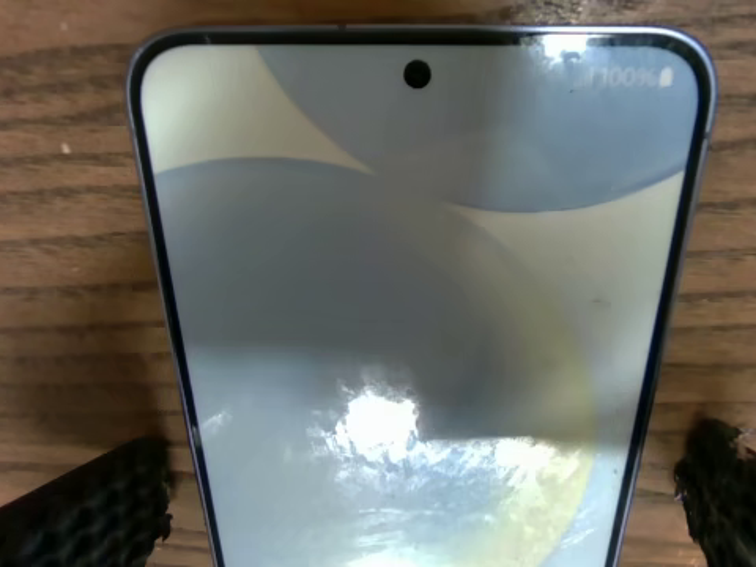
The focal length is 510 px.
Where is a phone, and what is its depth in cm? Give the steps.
Location: (421, 183)
Opposite edges: (163, 296), (673, 296)
Size in pixels = 673 - 163 = 510 px
True size ~ 7.7 cm
Depth = focal length * true size / size in pixels = 510 * 7.7 / 510 = 7.7 cm
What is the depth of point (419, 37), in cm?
6.3
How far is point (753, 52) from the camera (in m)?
0.071
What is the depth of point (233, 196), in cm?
7.1
